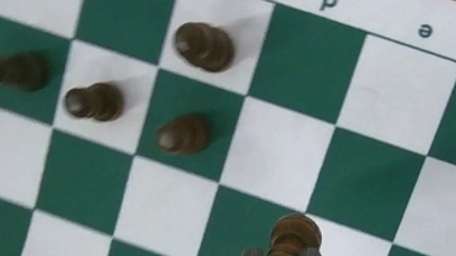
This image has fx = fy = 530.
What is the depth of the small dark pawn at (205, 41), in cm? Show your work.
Physical size ≈ 1.4 cm
Opposite edges: (196, 66), (211, 26)
Size in pixels = √((211 - 196)² + (66 - 26)²) = 43 px
Distance = focal length · physical size / size in pixels = 530 · 1.4 / 43 = 17.3 cm
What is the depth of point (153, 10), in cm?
20.6
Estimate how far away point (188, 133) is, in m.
0.195
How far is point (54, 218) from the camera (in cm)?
22.6
